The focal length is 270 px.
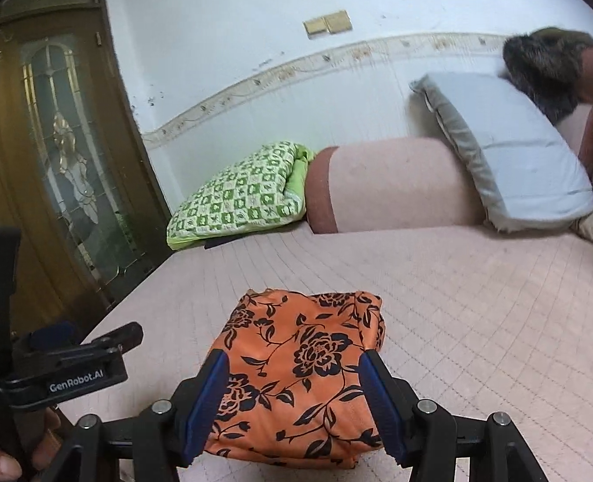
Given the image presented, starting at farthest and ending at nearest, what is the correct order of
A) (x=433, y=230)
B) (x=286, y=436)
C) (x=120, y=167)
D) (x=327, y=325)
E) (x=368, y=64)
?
(x=120, y=167) → (x=368, y=64) → (x=433, y=230) → (x=327, y=325) → (x=286, y=436)

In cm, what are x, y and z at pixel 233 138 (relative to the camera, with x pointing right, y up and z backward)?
(-24.9, 42.6, -102.2)

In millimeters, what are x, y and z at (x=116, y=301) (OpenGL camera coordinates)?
(-814, -250, -990)

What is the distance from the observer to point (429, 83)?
591 millimetres

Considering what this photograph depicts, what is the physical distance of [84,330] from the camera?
83.1 centimetres

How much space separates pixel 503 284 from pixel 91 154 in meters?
1.378

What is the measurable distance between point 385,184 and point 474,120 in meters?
0.293

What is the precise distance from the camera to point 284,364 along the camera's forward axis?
28.1cm

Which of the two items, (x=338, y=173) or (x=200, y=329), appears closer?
(x=200, y=329)

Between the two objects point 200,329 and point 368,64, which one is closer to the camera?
point 200,329

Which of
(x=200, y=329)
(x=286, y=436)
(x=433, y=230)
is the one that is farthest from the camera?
(x=433, y=230)

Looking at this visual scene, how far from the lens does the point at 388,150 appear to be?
2.196 feet

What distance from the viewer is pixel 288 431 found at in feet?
0.646

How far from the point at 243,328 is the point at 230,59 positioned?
1001mm

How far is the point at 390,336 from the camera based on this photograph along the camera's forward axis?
346 millimetres

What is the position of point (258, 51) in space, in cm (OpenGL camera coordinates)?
(-13.0, 72.0, -81.5)

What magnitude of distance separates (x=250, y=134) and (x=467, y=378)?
3.361 ft

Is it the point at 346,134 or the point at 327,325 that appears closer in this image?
the point at 327,325

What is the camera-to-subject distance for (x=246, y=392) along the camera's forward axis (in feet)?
0.794

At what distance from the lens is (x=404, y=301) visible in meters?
0.403

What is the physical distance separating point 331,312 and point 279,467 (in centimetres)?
20.6

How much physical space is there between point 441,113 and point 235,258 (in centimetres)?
69.1

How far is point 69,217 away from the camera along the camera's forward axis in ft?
2.594
